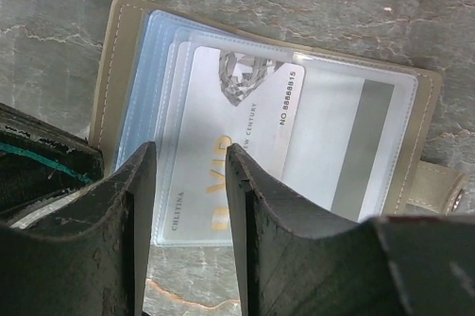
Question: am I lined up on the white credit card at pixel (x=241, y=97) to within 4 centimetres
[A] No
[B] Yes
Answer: B

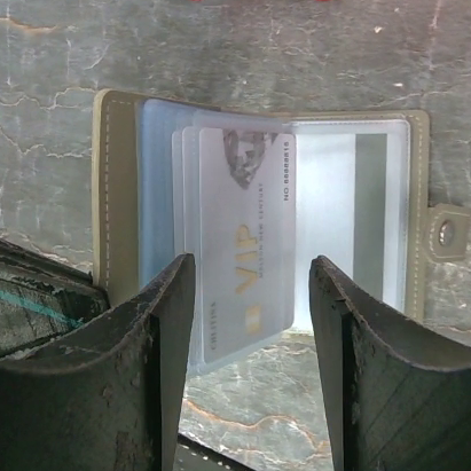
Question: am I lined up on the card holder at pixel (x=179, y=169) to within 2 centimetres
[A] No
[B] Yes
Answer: A

